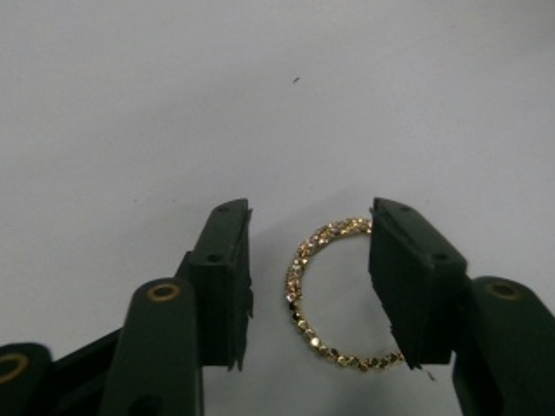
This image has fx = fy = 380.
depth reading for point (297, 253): 122 mm
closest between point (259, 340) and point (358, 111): Point (259, 340)
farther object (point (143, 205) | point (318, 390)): Point (143, 205)
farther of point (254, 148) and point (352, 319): Point (254, 148)
